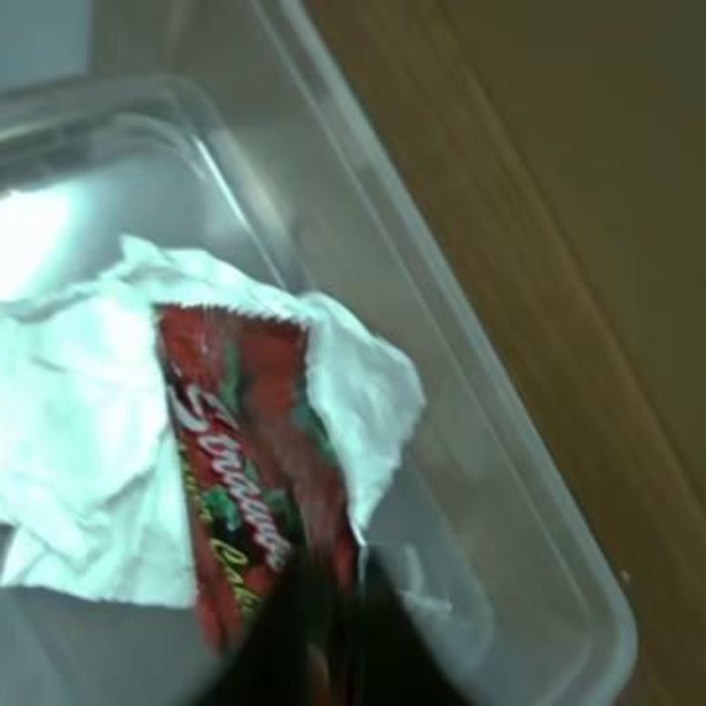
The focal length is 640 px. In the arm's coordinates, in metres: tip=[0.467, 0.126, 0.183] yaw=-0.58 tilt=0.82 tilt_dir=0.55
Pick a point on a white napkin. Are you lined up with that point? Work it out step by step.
White napkin: pixel (48, 404)
Spot straight below the gripper: (149, 545)
Offset right in the picture ~ -0.042 m
Offset up in the picture ~ 0.051 m
Picture right, in the arm's axes = (cos(yaw), sin(yaw)) = (cos(-0.58), sin(-0.58)) = (0.836, -0.548)
Picture up, in the arm's axes = (-sin(yaw), cos(yaw)) = (0.548, 0.836)
Move = offset right * picture right + offset up * picture up = -0.042 * (0.836, -0.548) + 0.051 * (0.548, 0.836) = (-0.007, 0.066) m
New position = tip + move = (0.467, 0.126) + (-0.007, 0.066) = (0.460, 0.192) m
Length of the move = sqrt((-0.007)**2 + 0.066**2) = 0.066 m
Lined up (within 0.02 m)? 0.066 >= 0.02, so no
